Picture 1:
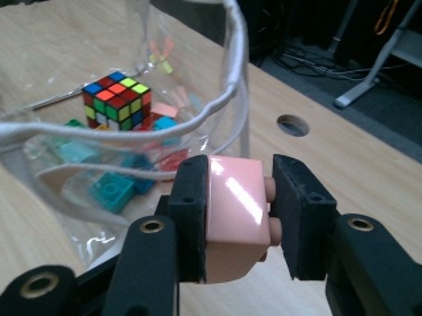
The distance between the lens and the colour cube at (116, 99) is 31.8 cm.
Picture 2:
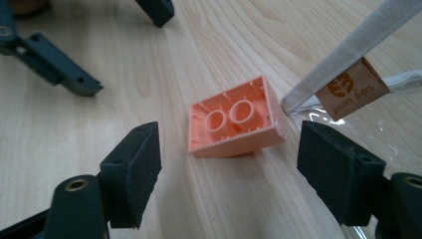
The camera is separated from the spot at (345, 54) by 9.3 cm.
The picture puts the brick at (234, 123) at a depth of 11.4 cm.
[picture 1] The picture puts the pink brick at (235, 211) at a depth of 8.7 cm.
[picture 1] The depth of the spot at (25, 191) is 29.2 cm.
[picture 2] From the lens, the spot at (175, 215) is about 10.6 cm away.
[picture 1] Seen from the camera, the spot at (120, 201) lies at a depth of 28.3 cm.
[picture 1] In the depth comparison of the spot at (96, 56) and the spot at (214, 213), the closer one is the spot at (214, 213).
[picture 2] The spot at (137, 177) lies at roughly 6.8 cm from the camera.
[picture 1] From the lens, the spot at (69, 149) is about 29.2 cm away.
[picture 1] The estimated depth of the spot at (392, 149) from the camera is 42.0 cm.
